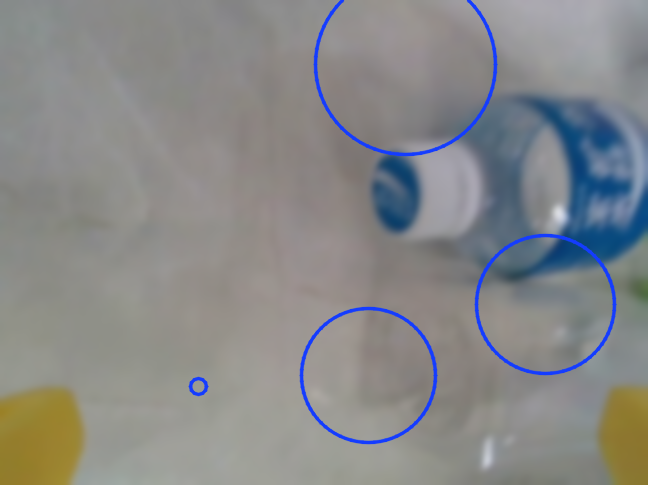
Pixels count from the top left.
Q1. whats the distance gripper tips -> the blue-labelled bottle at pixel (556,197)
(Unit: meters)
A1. approx. 0.098 m

